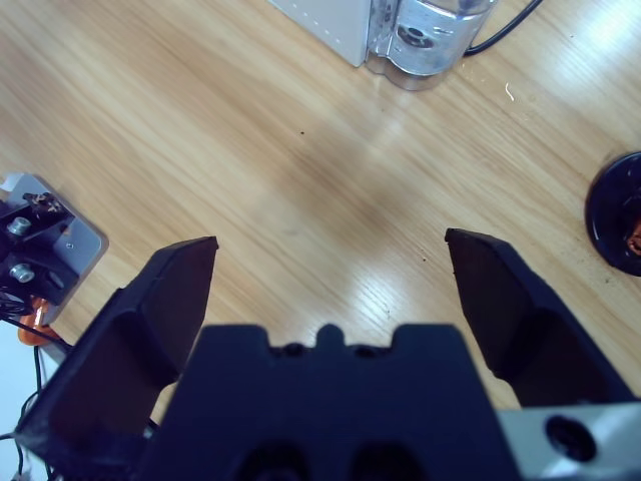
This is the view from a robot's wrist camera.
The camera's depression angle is 85°.
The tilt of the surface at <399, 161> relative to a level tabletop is 0°.
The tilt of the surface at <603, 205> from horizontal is 9°.
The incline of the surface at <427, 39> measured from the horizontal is 89°.
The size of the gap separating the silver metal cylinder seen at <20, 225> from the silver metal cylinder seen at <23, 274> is 2.4cm.
